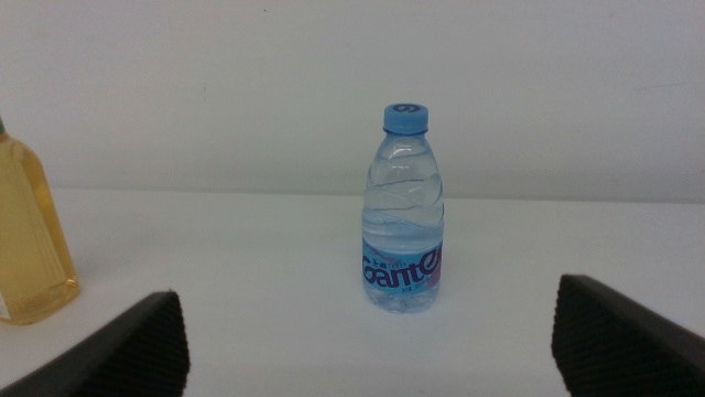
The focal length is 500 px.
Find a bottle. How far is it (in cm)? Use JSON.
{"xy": [402, 211], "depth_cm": 34.9}
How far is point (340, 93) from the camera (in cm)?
60.7
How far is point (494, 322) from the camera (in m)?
0.393
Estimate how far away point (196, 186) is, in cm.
67.8
